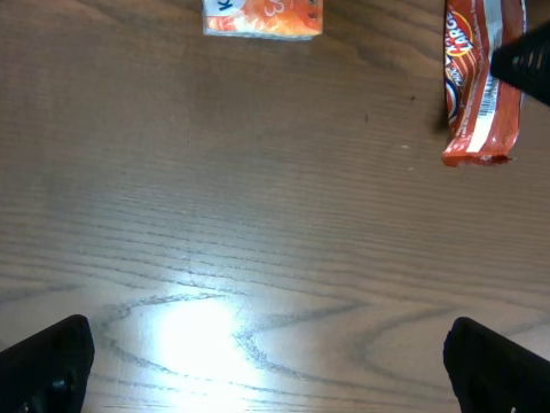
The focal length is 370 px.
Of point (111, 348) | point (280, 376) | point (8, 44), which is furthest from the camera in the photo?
point (280, 376)

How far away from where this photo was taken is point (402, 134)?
0.921ft

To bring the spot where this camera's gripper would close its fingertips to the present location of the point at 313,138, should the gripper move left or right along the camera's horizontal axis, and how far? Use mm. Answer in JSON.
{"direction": "right", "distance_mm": 31}

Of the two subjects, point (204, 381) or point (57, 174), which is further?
point (204, 381)

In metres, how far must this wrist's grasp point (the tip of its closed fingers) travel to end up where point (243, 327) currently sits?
0.20

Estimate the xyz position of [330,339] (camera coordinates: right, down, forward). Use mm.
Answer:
(45, 108, 303)

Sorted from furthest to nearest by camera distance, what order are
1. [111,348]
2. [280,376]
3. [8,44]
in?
[280,376]
[111,348]
[8,44]

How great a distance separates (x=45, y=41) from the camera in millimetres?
230

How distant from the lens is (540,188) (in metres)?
0.31

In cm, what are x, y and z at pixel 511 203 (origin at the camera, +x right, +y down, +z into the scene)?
(19.3, -0.2, 30.7)

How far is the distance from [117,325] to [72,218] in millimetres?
86

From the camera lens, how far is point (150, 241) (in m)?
0.27

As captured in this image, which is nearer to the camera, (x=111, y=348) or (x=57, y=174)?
(x=57, y=174)

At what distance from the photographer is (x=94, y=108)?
9.55 inches

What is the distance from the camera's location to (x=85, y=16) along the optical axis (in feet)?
0.76

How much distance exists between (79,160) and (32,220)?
0.05 metres

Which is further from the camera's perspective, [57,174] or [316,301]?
[316,301]

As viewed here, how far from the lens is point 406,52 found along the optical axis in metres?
0.27

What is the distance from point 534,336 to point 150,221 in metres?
0.35

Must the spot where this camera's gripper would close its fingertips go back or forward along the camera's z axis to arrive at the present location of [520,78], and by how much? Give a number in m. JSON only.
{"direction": "forward", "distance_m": 0.090}

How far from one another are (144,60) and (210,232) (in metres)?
0.12

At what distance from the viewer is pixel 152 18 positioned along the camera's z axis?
0.781 ft

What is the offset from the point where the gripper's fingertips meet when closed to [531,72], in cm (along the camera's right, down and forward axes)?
(12.7, -9.8, 8.5)

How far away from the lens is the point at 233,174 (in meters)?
0.27

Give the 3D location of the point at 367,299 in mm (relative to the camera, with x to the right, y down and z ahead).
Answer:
(74, 75, 302)

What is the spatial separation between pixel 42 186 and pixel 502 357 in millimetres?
269

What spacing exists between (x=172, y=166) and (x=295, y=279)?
125 millimetres
